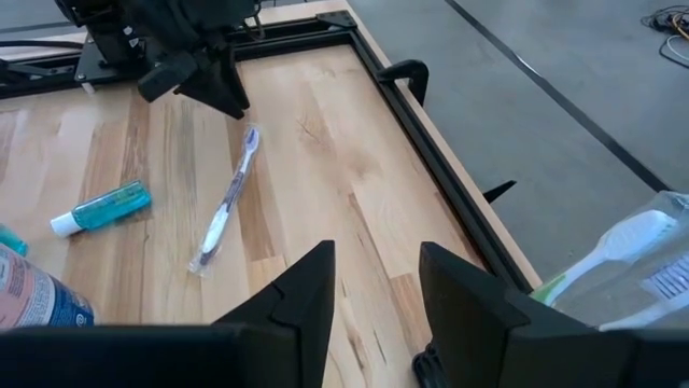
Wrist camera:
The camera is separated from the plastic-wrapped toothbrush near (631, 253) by 6.2 in.
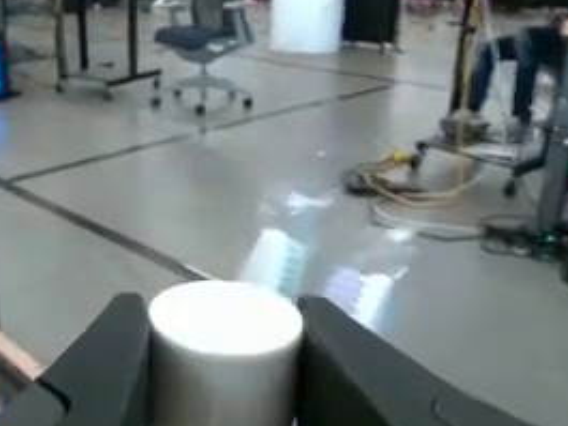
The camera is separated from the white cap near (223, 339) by 3.7 in.
